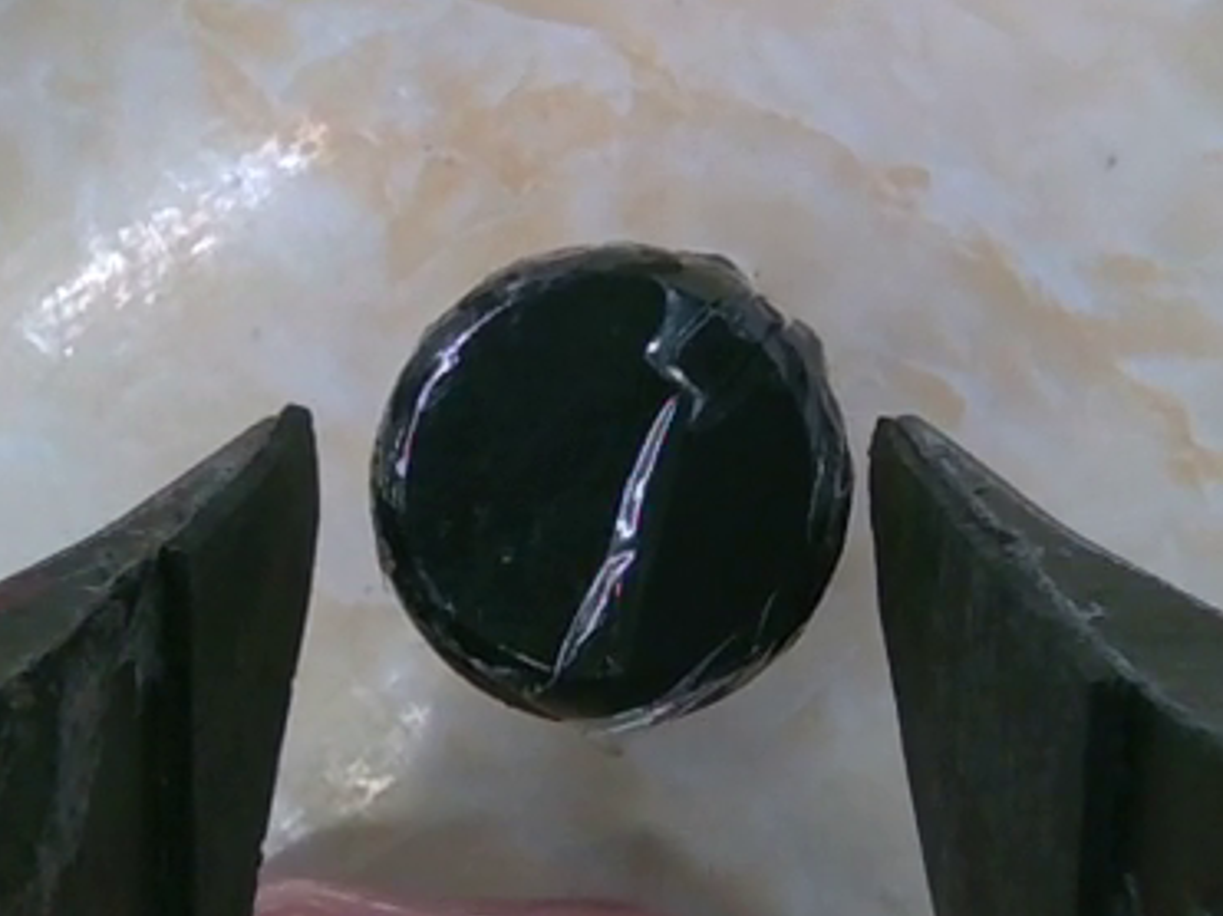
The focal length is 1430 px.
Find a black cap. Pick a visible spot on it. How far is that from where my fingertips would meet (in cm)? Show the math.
Where the fingertips would meet: at (592, 447), depth: about 14.9 cm
Black cap: at (614, 479), depth: about 11.6 cm
Ahead = object depth - fingertip depth = 11.6 - 14.9 = -3.3 cm
Right of the fingertips: about 0.3 cm
Down from the fingertips: about -0.2 cm
Straight-line distance = sqrt(ahead^2 + right^2 + down^2) = sqrt((-3.3)^2 + 0.3^2 + (-0.2)^2) = 3.3 cm
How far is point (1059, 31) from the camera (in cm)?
24.0
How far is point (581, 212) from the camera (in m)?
0.23
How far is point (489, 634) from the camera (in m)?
0.11
